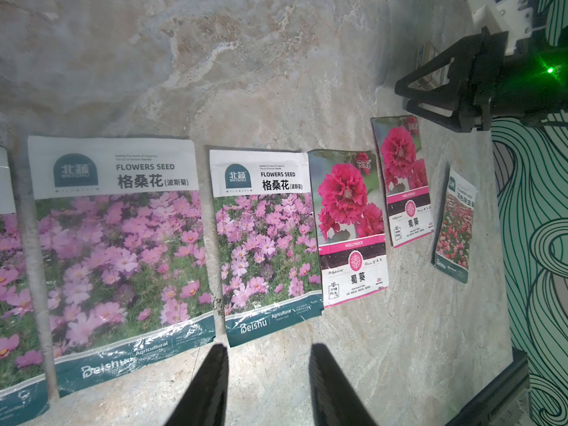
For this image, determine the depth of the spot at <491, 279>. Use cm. Depth: 50.4 cm.
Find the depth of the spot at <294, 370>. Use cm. 25.4 cm from the camera.
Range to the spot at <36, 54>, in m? About 0.162 m from the camera.
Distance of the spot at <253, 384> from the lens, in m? Depth: 0.230 m.
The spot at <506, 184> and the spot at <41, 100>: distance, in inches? It comes to 31.5 in.
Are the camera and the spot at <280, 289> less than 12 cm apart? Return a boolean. False
